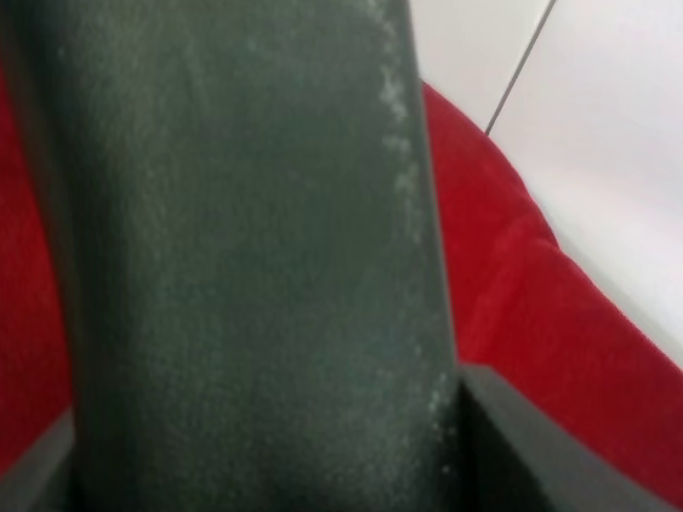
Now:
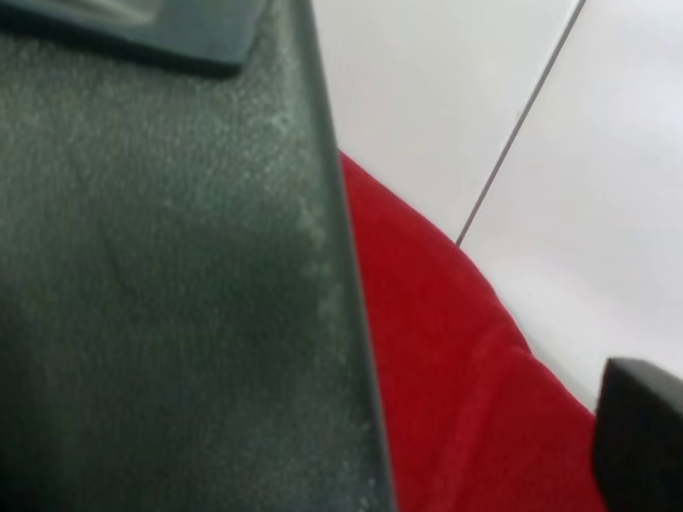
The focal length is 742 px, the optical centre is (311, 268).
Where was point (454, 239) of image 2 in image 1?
[483, 128]
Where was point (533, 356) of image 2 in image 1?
[560, 249]
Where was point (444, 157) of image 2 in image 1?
[475, 34]
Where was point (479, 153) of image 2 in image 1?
[512, 28]
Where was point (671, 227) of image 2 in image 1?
out of view
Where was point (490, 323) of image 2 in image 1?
[517, 214]
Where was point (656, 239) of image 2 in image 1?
out of view
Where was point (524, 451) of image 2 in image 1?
[544, 344]
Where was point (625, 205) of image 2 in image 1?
[667, 80]
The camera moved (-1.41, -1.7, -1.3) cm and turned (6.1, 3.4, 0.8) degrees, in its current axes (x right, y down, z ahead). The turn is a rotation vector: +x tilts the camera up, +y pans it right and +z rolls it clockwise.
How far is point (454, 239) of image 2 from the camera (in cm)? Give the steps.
Match in image 1: (483, 128)
Lens distortion: small
With the camera's turn undone = (483, 128) rotated by (-6.1, -3.4, -0.8) degrees = (434, 208)
Parallax in y = 208 - 239 = -31 px
Pixels from centre = 208 - 268 = -60 px
Depth = (focal length * move down - pixels from centre * move ahead) / parallax = (742 * (-1.7) - (-60) * (-1.3)) / (-31) = (-1261.4 - 78) / (-31) = -1339.4 / (-31) = 43.2 cm
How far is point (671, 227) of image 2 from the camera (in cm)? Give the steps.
Match in image 1: out of view, so can't triangulate
Depth ~ 32.0 cm
